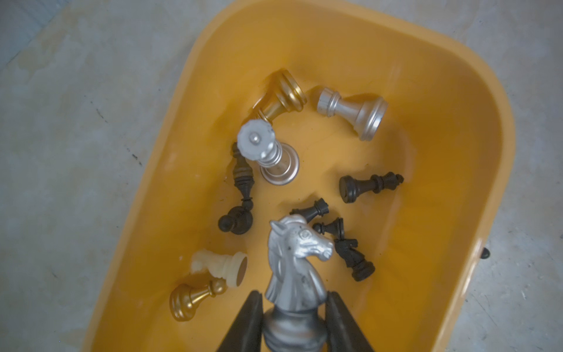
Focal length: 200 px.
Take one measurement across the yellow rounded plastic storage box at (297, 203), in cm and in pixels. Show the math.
Physical size ≈ 16.1 cm
Endpoints: (152, 152), (473, 267)
Apparent size = √((473 − 152)² + (267 − 152)²) = 341 px
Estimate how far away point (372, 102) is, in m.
0.133
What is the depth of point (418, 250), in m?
0.117
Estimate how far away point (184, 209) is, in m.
0.136
